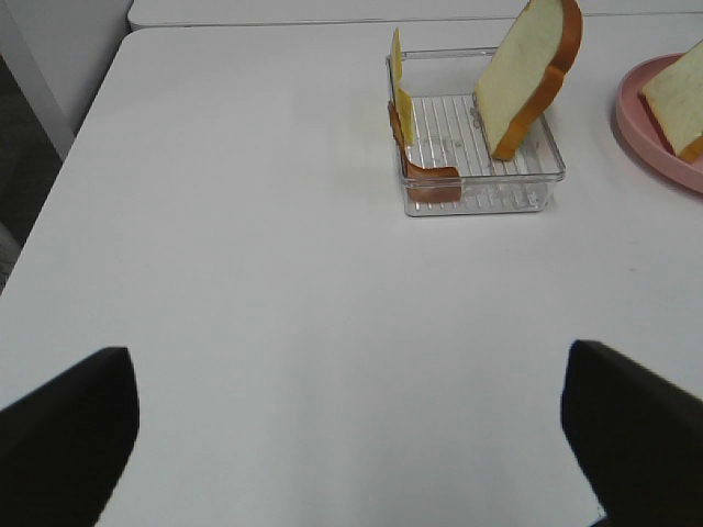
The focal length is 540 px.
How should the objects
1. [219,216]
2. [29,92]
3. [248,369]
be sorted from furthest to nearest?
[29,92] > [219,216] > [248,369]

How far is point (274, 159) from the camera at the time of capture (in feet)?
1.75

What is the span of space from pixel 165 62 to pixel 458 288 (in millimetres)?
450

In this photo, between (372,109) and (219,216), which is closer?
(219,216)

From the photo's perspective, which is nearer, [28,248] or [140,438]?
[140,438]

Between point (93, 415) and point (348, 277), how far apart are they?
0.34m

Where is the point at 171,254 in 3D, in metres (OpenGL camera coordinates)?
(-0.150, -0.013, -0.458)

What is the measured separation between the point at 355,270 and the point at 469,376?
123 millimetres

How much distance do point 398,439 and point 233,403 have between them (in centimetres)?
11.4

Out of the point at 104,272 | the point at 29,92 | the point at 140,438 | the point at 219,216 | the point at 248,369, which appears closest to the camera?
the point at 140,438

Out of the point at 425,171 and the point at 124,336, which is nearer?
the point at 124,336

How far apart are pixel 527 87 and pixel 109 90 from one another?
1.468 ft

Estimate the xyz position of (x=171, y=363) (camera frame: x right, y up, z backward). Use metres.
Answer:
(-0.128, -0.090, -0.392)

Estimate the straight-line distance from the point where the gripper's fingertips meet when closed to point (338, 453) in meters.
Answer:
0.25

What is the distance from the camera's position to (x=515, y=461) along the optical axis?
0.34 meters

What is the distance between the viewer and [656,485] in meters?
0.09

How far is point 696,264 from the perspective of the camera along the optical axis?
441 millimetres

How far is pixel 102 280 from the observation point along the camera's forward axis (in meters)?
0.44

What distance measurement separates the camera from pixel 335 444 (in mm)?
352

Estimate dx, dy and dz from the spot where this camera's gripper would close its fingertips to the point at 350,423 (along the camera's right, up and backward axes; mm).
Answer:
(1, -90, -240)

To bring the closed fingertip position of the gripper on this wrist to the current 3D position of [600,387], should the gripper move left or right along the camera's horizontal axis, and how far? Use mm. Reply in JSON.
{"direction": "right", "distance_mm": 49}

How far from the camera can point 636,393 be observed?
9.5 cm

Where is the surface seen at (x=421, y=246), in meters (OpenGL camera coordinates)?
(0.061, -0.006, -0.459)

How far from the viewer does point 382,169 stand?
520mm

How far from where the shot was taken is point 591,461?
110 millimetres

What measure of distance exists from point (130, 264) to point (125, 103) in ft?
0.75

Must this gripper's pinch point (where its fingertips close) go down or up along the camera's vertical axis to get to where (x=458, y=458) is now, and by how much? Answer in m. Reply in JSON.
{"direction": "down", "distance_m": 0.107}
